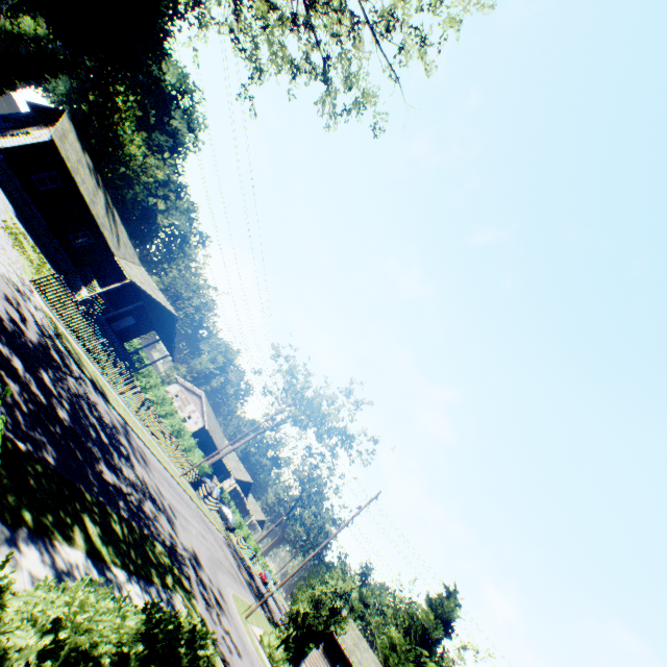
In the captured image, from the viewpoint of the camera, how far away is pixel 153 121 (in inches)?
2741

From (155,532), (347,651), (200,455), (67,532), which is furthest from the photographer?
(200,455)

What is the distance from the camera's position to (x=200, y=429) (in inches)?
1989

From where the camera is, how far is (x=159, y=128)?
69.4m

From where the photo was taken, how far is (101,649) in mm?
4676

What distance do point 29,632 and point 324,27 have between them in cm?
2276

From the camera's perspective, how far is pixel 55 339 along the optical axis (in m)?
14.6

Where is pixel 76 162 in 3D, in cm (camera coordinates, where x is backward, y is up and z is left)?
(-2697, 1386, 2077)

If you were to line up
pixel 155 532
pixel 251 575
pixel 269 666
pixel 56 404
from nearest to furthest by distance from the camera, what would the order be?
pixel 56 404
pixel 155 532
pixel 269 666
pixel 251 575

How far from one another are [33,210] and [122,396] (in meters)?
17.3

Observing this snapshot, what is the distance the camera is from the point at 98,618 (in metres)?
4.48

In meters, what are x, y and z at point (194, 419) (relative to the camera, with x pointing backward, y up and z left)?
(-51.00, -13.15, 21.28)

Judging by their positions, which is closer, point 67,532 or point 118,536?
point 67,532

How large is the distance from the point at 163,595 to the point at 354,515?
17.7 m

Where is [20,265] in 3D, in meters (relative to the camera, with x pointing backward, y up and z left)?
(-16.03, 3.28, 15.05)

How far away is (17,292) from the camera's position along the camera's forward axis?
1280cm

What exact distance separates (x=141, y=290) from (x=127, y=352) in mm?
10036

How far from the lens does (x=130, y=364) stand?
1344 inches

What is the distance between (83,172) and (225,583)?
33408 millimetres

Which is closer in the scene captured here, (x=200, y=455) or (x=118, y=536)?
(x=118, y=536)

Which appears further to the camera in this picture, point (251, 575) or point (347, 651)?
point (251, 575)

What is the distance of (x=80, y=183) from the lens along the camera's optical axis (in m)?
26.7

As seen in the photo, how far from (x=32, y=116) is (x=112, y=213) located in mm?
9148
